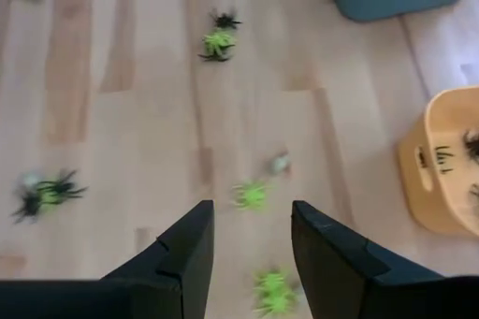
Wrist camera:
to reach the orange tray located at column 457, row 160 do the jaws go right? Yes.
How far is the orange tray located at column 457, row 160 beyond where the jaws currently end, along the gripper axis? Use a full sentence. The axial distance from the jaws to the orange tray located at column 457, row 160 is 14.1cm.
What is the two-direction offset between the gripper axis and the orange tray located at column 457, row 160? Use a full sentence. In gripper coordinates, pointing the fingers straight at the orange tray located at column 457, row 160 calls for a shift of 17.8cm to the right and 2.9cm down.
